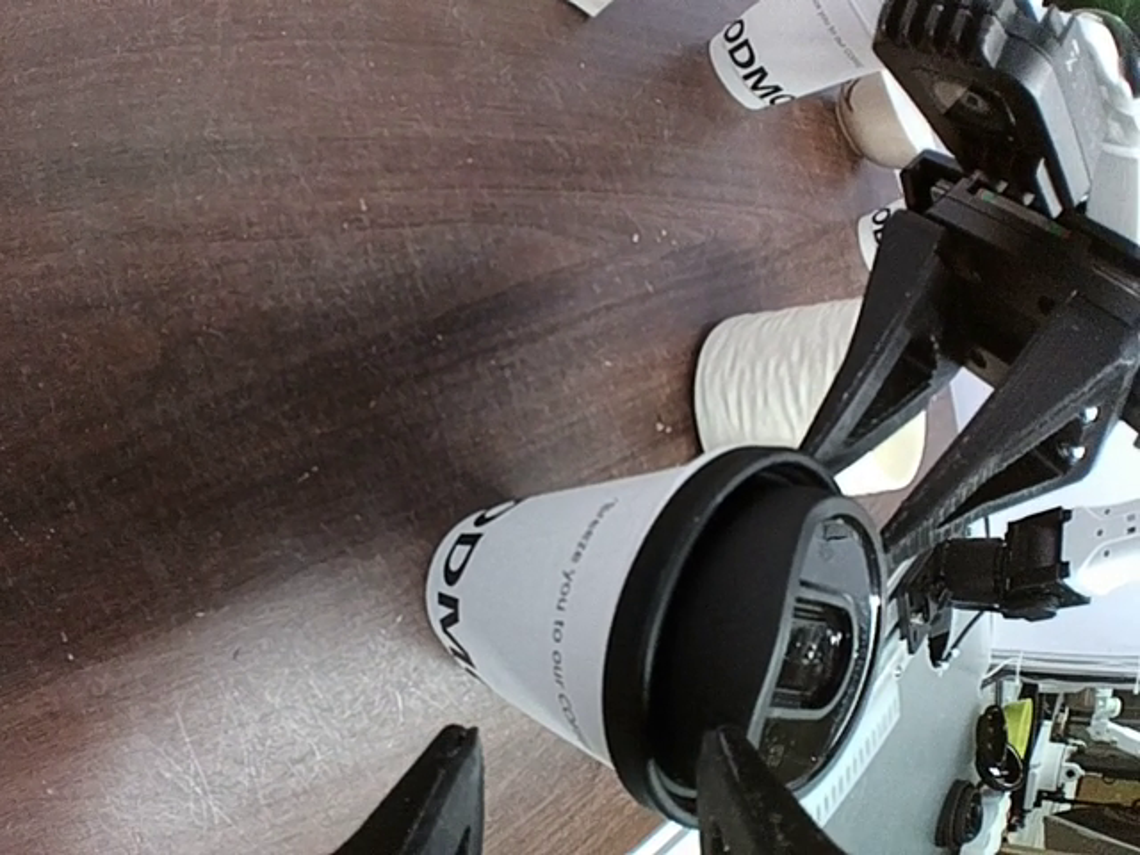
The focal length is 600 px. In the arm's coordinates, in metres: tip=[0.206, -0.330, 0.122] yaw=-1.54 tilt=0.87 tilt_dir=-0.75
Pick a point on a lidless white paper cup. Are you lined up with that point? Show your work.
Lidless white paper cup: pixel (789, 48)
Where the gripper would land if lowered vertically: (370, 648)
Gap right in the picture ≈ 0.193 m
Gap up in the picture ≈ 0.322 m
Picture right, in the arm's axes = (cos(yaw), sin(yaw)) = (cos(-1.54), sin(-1.54)) = (0.031, -1.000)
Picture up, in the arm's axes = (-sin(yaw), cos(yaw)) = (1.000, 0.031)
Move = gap right × picture right + gap up × picture up = 0.193 × (0.031, -1.000) + 0.322 × (1.000, 0.031) = (0.328, -0.183) m
Goal = tip + move = (0.206, -0.330) + (0.328, -0.183) = (0.534, -0.513) m
Length of the move = √(0.328² + (-0.183)²) = 0.376 m
Lined up (within 0.02 m)? 0.376 ≥ 0.02, so no
